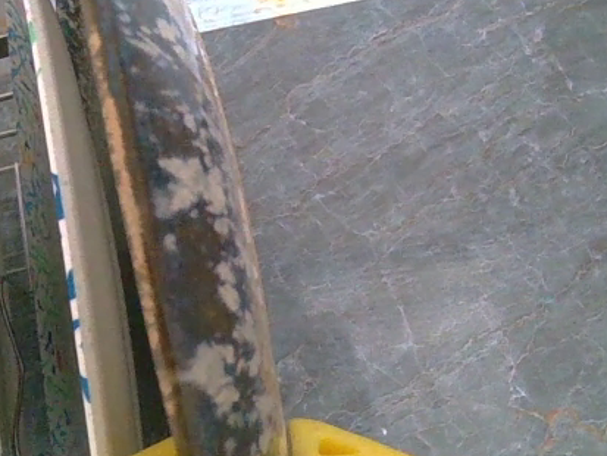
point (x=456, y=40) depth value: 352 millimeters.
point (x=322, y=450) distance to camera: 81 millimeters.
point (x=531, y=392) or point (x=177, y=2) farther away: Point (x=531, y=392).
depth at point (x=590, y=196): 329 millimeters.
